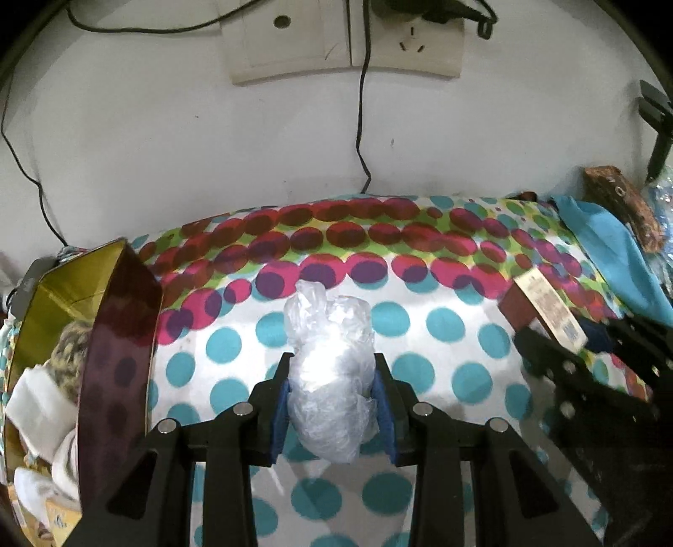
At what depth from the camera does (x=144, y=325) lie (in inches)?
6.09

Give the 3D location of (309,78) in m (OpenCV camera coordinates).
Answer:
(-0.018, -0.174, 0.159)

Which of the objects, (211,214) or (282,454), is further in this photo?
(211,214)

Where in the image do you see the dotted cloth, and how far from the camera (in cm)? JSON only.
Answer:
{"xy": [442, 337], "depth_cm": 15.0}

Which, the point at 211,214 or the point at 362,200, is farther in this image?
the point at 211,214

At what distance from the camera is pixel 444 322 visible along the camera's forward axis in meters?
0.156

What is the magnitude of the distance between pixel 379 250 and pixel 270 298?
0.089 metres

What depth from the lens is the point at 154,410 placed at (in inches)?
5.08

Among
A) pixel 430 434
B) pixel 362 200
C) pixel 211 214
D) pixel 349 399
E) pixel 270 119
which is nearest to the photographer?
pixel 430 434

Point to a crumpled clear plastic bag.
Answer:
(330,370)

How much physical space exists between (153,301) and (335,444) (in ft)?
0.585

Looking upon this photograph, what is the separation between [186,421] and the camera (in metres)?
0.125

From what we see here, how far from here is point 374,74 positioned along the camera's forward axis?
15.7 cm

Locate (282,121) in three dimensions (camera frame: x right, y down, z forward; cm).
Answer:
(-4.4, -15.0, 19.3)

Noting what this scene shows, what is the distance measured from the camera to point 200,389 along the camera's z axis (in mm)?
138

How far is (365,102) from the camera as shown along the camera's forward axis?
0.596ft

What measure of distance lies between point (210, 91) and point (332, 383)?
0.241 meters

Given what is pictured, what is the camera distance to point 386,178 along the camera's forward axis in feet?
0.812

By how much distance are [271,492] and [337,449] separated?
0.215 ft
